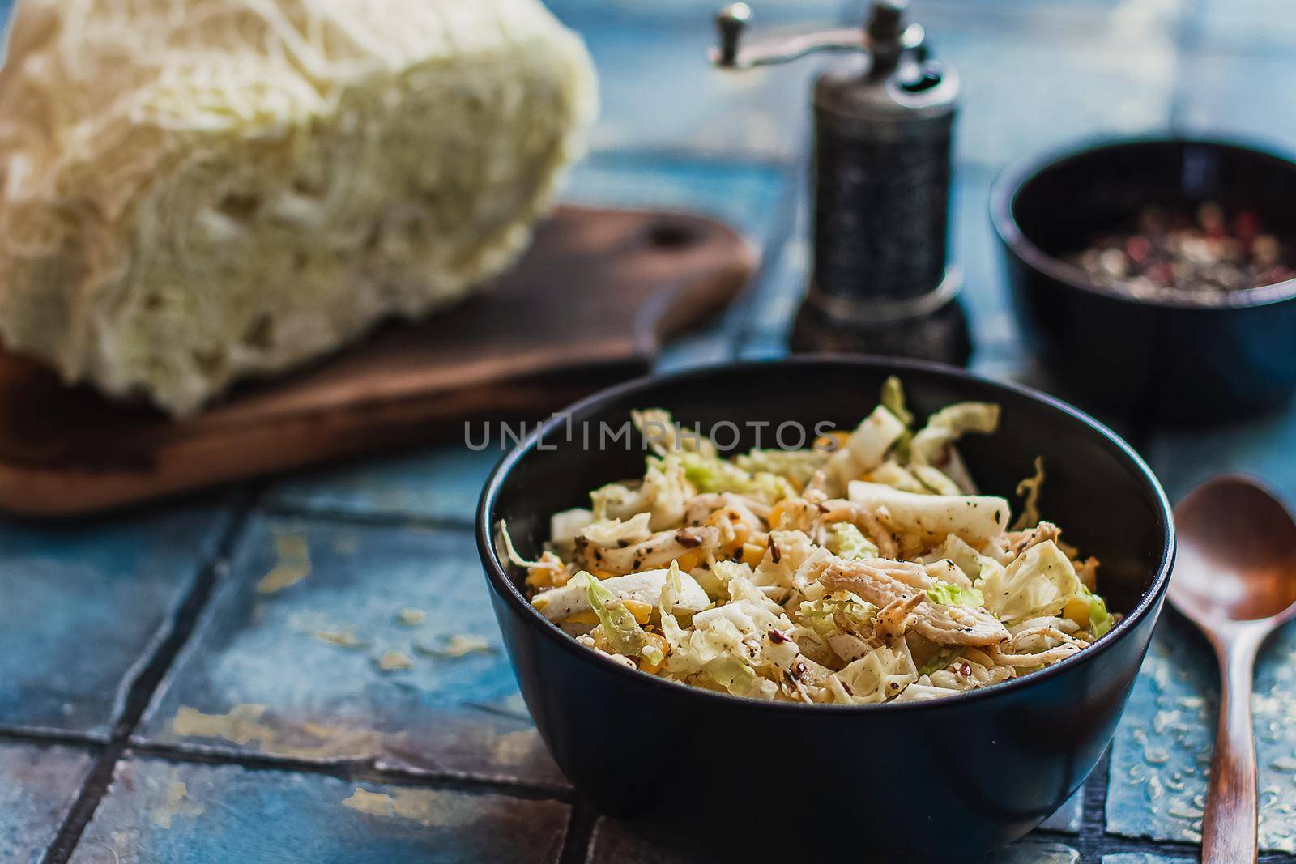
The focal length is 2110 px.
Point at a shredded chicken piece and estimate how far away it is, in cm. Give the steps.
Position in the image: (926, 609)
Endpoints: (827, 568), (1003, 640)
Size in pixels = √((1003 - 827)² + (640 - 568)²) = 190 px
Physical size ≈ 4.0 cm
Distance from the camera = focal length × physical size / size in pixels = 2110 × 4.0 / 190 = 44.4 cm
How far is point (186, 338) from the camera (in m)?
0.605
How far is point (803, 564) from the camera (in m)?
0.467
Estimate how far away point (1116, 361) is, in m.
0.595
